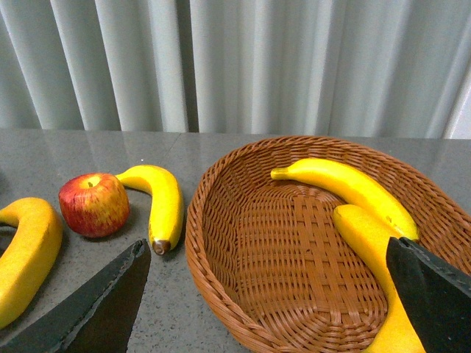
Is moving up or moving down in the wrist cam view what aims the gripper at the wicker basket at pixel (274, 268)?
down
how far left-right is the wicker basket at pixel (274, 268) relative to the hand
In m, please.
0.028 metres to the right
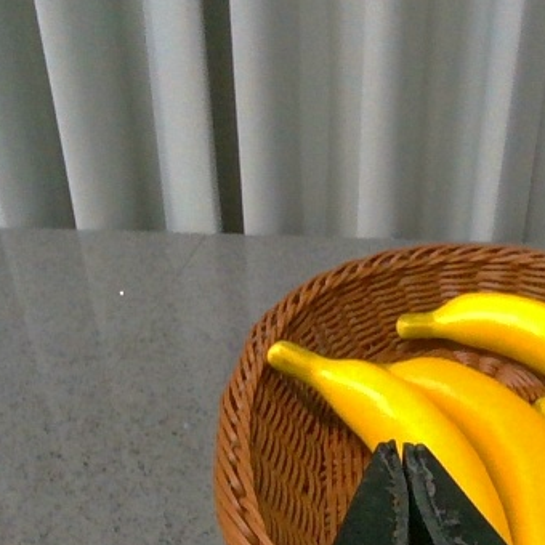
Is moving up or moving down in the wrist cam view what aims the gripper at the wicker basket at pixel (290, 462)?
down
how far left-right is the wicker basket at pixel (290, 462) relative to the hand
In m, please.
0.026 metres to the left
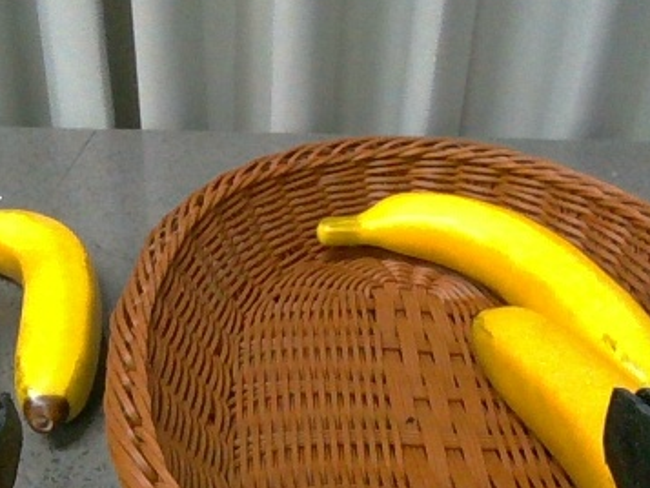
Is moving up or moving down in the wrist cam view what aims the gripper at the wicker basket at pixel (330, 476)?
down
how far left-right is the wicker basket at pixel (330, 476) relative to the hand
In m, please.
0.029 metres to the right
